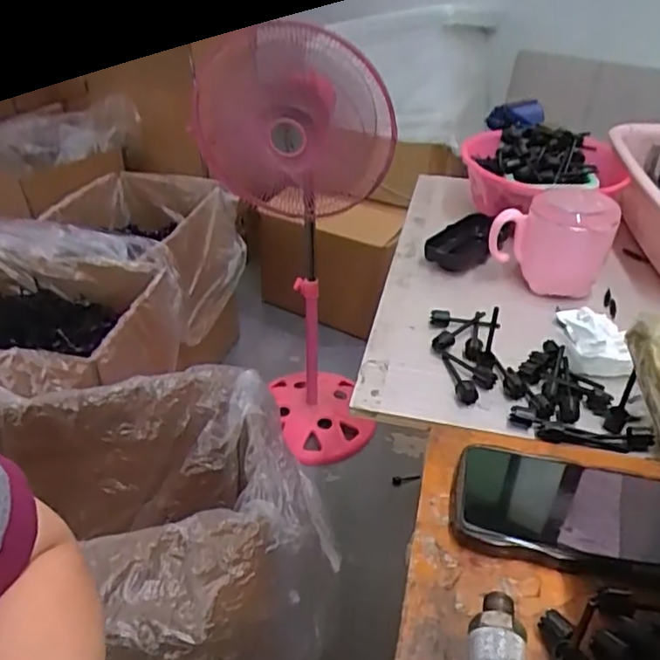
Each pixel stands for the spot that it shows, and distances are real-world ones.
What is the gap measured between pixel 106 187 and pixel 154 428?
952mm

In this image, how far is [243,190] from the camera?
3.761 feet

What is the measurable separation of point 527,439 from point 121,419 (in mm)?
635

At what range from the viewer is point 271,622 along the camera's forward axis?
0.709m

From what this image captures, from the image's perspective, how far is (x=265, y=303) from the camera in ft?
6.329

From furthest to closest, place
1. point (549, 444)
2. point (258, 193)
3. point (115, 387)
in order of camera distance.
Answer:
point (258, 193)
point (115, 387)
point (549, 444)

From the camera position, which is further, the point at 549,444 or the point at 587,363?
the point at 587,363

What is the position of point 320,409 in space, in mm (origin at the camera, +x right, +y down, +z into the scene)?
(-22, 189, 1462)

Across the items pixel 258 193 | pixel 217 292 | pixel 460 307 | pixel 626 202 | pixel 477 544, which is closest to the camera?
pixel 477 544

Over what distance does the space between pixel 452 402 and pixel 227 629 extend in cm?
36.4

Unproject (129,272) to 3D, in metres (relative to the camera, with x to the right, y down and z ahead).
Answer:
(-0.373, -0.107, 1.148)

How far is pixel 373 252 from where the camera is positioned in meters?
1.503

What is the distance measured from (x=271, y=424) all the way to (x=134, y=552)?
250 mm

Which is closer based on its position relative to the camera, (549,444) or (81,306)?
(549,444)

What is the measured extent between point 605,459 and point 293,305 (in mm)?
1458

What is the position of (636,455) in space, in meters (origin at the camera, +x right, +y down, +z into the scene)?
(0.221, 0.090, 0.444)

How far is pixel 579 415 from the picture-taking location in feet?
1.532

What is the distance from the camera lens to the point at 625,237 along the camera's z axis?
654 millimetres

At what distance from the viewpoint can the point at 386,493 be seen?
1.300 m

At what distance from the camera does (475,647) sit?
0.842ft

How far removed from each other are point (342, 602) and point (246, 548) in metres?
0.503

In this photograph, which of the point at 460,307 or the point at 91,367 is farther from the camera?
the point at 91,367

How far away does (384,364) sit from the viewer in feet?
1.699
